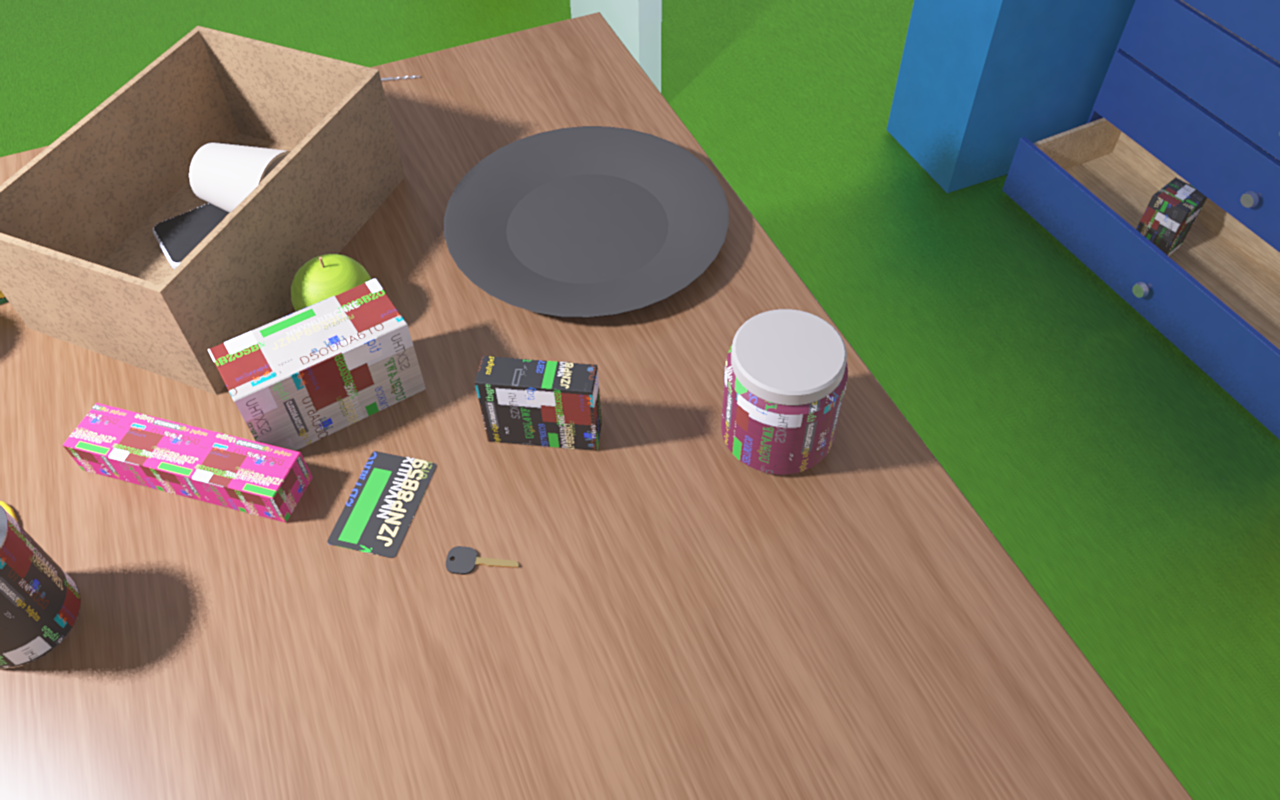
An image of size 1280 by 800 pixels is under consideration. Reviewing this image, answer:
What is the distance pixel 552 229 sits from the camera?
0.937 meters

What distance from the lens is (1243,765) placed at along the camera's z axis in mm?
1308

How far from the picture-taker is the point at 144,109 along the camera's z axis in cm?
91.4

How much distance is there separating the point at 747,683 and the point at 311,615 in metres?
0.305

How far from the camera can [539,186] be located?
97.6 centimetres

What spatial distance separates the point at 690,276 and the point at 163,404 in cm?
45.1

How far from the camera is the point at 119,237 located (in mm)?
930

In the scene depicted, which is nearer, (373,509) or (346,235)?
(373,509)

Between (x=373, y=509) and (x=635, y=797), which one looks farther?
(x=373, y=509)

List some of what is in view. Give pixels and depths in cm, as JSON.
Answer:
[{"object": "plate", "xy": [586, 221], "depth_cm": 94.4}, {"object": "key", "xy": [470, 560], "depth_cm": 72.1}]

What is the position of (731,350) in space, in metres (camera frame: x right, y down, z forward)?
(0.067, -0.036, 0.738)

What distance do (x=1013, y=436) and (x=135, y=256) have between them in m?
1.309

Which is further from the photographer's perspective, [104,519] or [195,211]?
[195,211]

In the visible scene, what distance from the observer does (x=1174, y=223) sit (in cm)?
180.8

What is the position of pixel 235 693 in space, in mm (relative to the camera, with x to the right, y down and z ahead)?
(-268, 195, 665)

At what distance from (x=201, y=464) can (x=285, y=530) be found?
7.8cm

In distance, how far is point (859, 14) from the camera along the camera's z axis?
7.997 feet

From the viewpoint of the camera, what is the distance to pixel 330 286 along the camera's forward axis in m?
0.819
